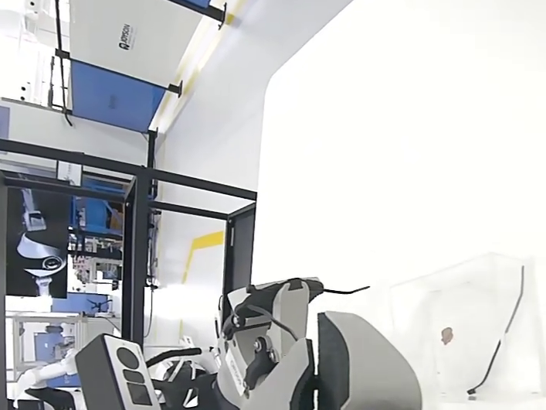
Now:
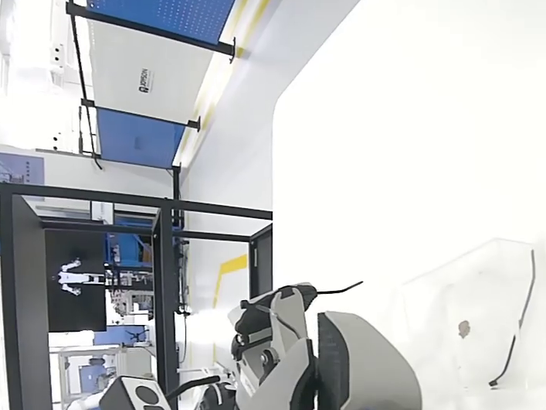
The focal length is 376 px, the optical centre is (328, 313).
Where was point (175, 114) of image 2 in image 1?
[156, 76]
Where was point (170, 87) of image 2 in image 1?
[152, 47]
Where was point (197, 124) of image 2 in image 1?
[178, 88]
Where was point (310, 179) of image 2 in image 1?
[300, 164]
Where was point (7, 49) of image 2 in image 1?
out of view
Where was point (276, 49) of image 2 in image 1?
[270, 21]
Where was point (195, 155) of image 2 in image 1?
[174, 121]
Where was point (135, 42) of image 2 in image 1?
out of view
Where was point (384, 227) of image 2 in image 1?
[374, 224]
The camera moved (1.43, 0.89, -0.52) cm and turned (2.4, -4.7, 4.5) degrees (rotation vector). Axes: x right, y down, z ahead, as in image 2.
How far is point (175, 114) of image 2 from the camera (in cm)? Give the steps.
In image 1: (156, 76)
Lens distortion: too large to triangulate
Depth by eye ≈ 311.6 cm
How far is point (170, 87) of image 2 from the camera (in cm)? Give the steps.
In image 1: (152, 47)
Lens distortion: too large to triangulate
Depth by eye ≈ 283.9 cm
